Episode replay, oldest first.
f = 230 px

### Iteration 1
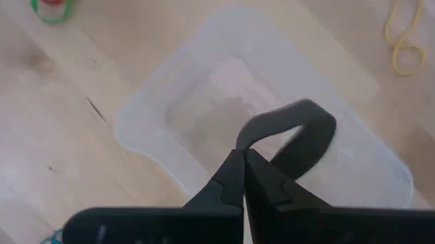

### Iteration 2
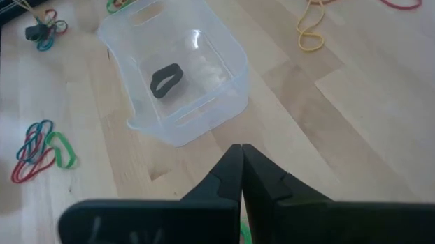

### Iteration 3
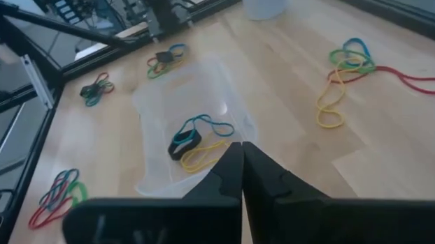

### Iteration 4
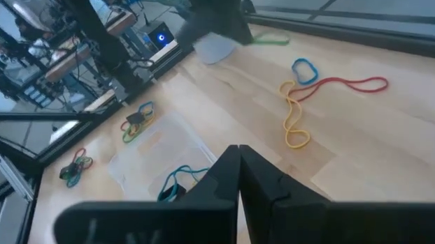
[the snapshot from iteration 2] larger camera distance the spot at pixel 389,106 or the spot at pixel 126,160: the spot at pixel 126,160
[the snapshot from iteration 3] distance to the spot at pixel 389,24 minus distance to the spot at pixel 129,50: -25.7 cm
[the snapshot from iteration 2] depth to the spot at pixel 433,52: 26.1 cm
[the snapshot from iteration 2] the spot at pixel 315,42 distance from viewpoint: 30.7 cm
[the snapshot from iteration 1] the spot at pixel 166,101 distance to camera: 24.7 cm
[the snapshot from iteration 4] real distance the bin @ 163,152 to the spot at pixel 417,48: 43.8 cm
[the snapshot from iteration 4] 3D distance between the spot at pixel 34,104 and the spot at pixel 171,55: 183.3 cm
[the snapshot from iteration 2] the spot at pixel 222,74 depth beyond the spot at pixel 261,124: 4.3 cm
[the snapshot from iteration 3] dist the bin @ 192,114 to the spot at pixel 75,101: 35.6 cm
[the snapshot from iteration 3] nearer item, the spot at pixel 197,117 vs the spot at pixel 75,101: the spot at pixel 197,117
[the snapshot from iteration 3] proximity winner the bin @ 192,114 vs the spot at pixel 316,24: the bin @ 192,114
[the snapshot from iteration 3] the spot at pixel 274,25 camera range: 51.0 cm
